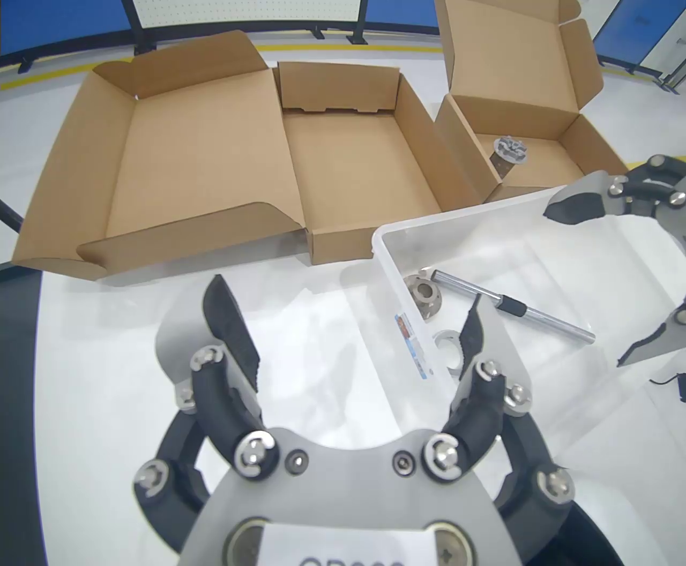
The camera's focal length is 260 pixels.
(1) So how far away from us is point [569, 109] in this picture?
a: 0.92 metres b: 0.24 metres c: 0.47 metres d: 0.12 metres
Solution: c
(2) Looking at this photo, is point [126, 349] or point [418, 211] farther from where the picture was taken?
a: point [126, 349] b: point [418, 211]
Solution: b
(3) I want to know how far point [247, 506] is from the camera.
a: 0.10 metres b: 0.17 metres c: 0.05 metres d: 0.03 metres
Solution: c
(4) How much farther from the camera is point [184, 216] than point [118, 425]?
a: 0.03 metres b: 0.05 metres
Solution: b
